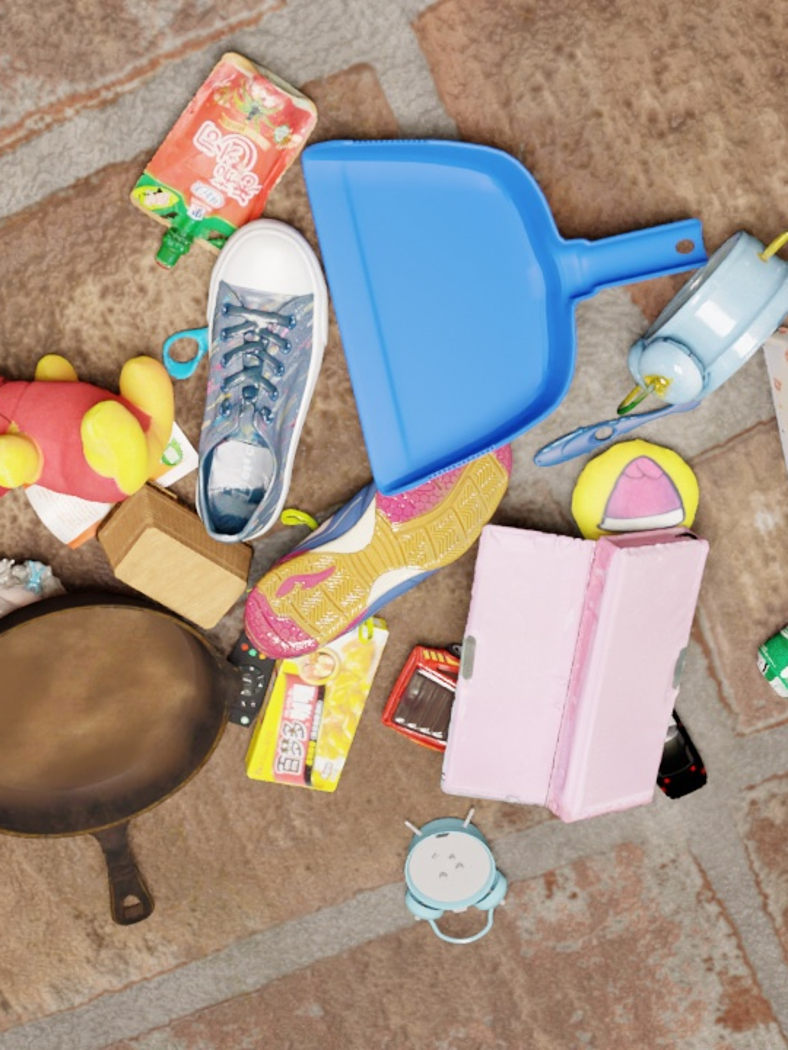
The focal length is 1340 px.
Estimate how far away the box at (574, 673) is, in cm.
99.7
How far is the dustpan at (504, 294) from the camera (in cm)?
92.9
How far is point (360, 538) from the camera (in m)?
0.949
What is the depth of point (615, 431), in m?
0.994
